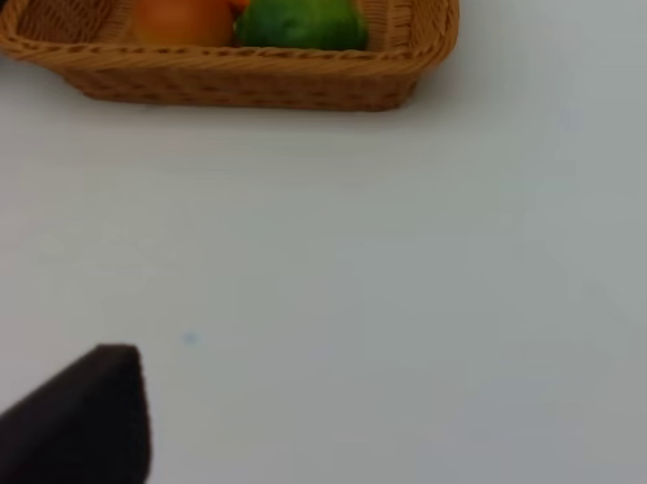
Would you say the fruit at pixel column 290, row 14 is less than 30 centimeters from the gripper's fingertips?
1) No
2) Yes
1
